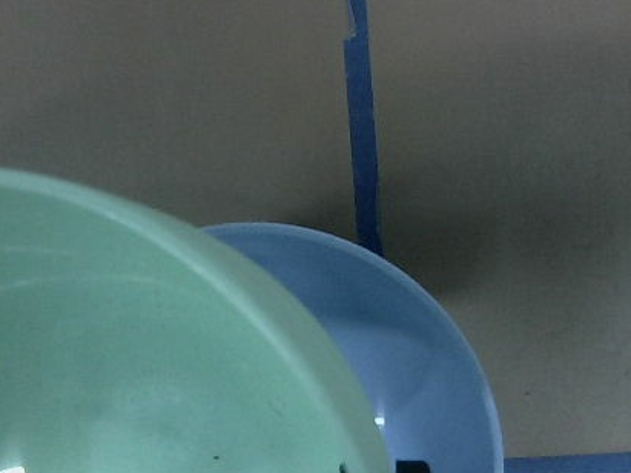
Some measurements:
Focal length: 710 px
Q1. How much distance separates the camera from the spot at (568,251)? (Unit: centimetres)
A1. It's roughly 28.2 centimetres from the lens.

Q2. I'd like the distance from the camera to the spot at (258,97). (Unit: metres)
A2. The depth is 0.285 metres.

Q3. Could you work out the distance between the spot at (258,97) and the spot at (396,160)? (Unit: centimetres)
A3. Roughly 6.0 centimetres in a straight line.

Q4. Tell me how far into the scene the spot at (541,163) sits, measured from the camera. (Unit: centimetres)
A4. It's roughly 28.1 centimetres from the lens.

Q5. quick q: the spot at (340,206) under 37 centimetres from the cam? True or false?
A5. true

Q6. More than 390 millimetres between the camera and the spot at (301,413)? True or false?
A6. false

